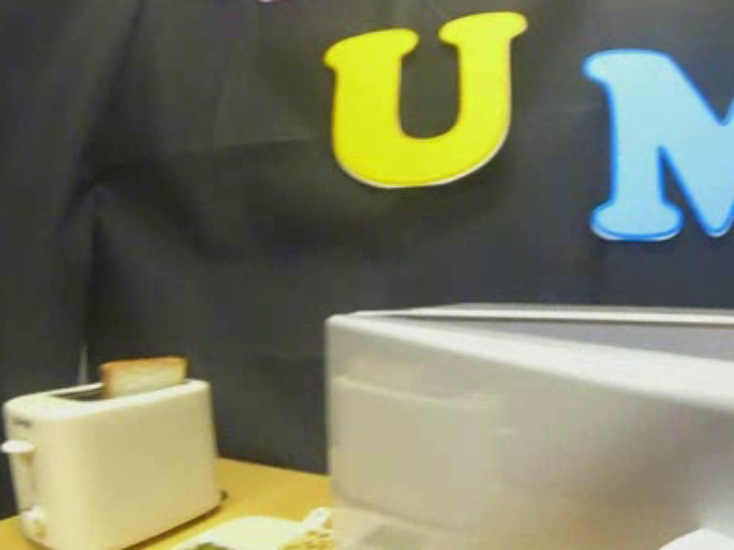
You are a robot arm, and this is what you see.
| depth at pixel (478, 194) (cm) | 79.8 |
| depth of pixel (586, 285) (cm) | 72.1 |
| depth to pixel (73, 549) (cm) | 45.6 |
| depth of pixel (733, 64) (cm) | 67.3 |
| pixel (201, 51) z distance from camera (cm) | 104.0 |
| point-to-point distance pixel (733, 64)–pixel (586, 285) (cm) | 41.7 |
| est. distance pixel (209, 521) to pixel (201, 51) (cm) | 91.0 |
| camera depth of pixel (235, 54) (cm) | 101.8 |
